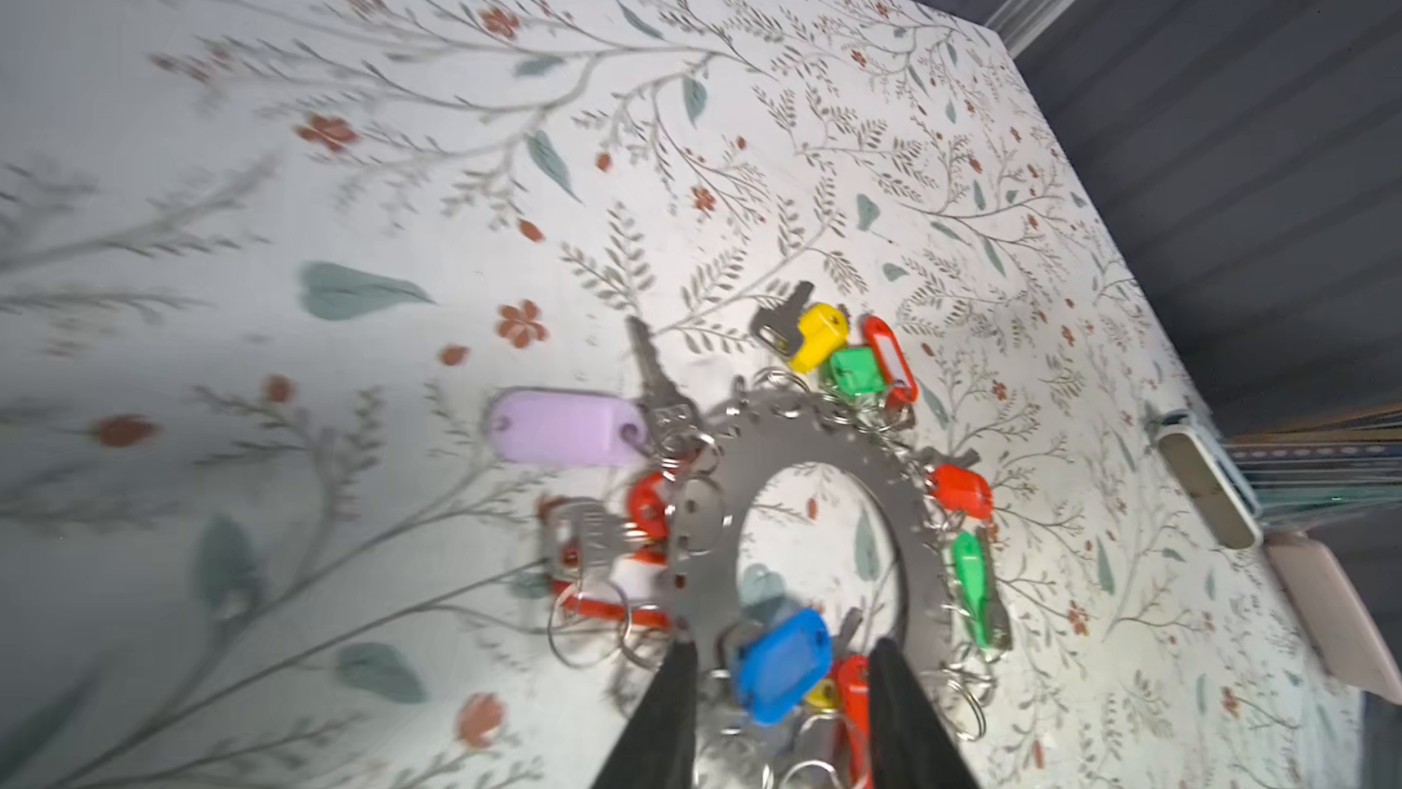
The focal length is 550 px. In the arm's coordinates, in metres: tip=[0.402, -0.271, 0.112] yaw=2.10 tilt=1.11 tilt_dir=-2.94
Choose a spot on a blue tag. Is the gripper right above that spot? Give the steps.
Blue tag: pixel (788, 662)
Where the gripper would land: (599, 696)
Gap right in the image: about 0.058 m
Gap up in the image: about 0.009 m
Image right, in the arm's axes = (cos(yaw), sin(yaw)) = (cos(2.10), sin(2.10)) = (-0.505, 0.863)
Image up, in the arm's axes = (-sin(yaw), cos(yaw)) = (-0.863, -0.505)
Move = gap right * image right + gap up * image up = 0.058 * (-0.505, 0.863) + 0.009 * (-0.863, -0.505) = (-0.037, 0.046) m
New position = tip + move = (0.402, -0.271) + (-0.037, 0.046) = (0.365, -0.225) m
Length of the move = sqrt((-0.037)^2 + 0.046^2) = 0.059 m
Lined up (within 0.02 m)? 0.059 >= 0.02, so no
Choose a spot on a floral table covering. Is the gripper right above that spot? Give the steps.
Floral table covering: pixel (400, 121)
Where the gripper would land: (599, 696)
Gap right in the image: about -0.100 m
Gap up in the image: about 0.163 m
Image right, in the arm's axes = (cos(yaw), sin(yaw)) = (cos(2.10), sin(2.10)) = (-0.505, 0.863)
Image up, in the arm's axes = (-sin(yaw), cos(yaw)) = (-0.863, -0.505)
Move = gap right * image right + gap up * image up = -0.100 * (-0.505, 0.863) + 0.163 * (-0.863, -0.505) = (-0.090, -0.169) m
New position = tip + move = (0.402, -0.271) + (-0.090, -0.169) = (0.312, -0.440) m
Length of the move = sqrt((-0.090)^2 + (-0.169)^2) = 0.191 m
Lined up (within 0.02 m)? 0.191 >= 0.02, so no
